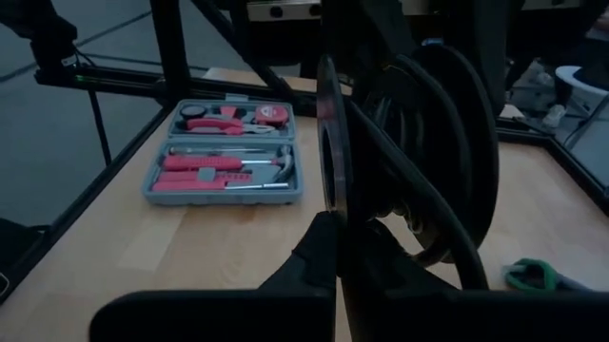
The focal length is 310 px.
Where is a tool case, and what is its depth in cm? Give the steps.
Position in the image: (226, 161)
Edge pixels: (158, 150), (297, 148)
Size in pixels = sqrt((297 - 158)^2 + (150 - 148)^2) = 139 px
Actual size: about 20.2 cm
Depth = focal length * actual size / size in pixels = 310 * 20.2 / 139 = 45.1 cm
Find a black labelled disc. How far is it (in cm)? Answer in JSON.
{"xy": [442, 61], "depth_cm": 10.7}
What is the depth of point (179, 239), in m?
0.35
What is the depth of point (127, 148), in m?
0.47
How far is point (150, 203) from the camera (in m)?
0.39
